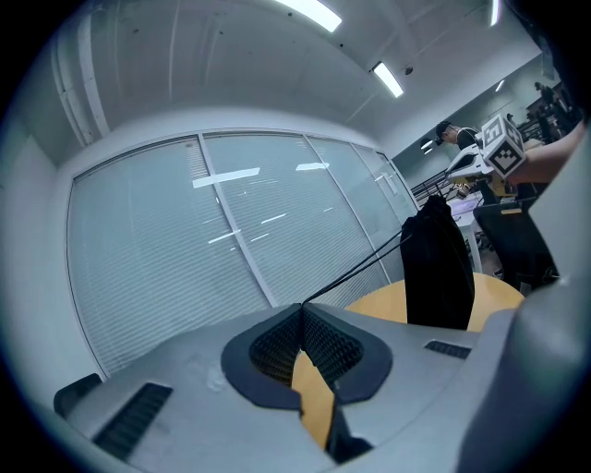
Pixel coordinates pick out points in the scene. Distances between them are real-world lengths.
Query: Please give distance of the spot at x=276, y=163 from the spot at x=307, y=264.
Result: Approx. 84.4 centimetres
Query: What is the Euclidean distance between the spot at x=379, y=285 and the spot at x=384, y=208?
Result: Approx. 113.6 centimetres
Query: From this vantage point, how far off is the spot at x=384, y=208?
Result: Approx. 177.6 centimetres
Query: Between the spot at x=266, y=124 and the spot at x=398, y=274, how far is it?
Result: Approx. 223.0 centimetres
Query: Tell me which of the spot at x=339, y=157 and the spot at x=379, y=285 sits nearer to the lens.
Result: The spot at x=379, y=285
